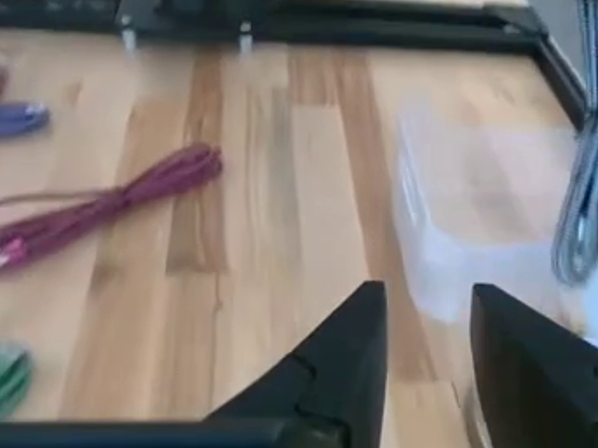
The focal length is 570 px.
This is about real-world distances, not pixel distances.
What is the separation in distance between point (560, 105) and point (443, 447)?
370mm

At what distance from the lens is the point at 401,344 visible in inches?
13.54

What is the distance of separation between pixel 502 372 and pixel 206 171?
1.184 feet

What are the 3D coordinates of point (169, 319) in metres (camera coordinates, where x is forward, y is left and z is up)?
(0.350, 0.074, -0.056)

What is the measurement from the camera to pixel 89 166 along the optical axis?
0.43 metres

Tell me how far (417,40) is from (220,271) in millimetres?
341

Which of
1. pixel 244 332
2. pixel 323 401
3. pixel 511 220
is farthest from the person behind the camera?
pixel 511 220

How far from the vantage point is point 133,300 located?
359 millimetres

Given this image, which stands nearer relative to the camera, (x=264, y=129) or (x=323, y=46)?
(x=264, y=129)

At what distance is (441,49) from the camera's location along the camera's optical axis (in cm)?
58.0

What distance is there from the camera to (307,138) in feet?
1.54

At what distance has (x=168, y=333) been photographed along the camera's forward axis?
1.129 ft

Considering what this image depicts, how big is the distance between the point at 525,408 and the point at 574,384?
0.041 ft

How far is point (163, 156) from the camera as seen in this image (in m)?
0.45

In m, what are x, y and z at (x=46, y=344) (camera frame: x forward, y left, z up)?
(0.337, 0.137, -0.066)

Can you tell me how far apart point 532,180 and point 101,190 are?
326 millimetres

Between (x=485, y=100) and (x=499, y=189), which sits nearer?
(x=499, y=189)

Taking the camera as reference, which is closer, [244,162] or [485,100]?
[244,162]

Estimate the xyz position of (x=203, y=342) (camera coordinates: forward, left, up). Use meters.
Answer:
(0.341, 0.053, -0.068)

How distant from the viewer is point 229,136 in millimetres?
467

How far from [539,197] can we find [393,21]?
0.26m

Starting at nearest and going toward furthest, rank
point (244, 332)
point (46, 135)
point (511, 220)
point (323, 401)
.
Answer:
point (323, 401) < point (244, 332) < point (511, 220) < point (46, 135)

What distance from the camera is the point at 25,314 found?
13.76 inches
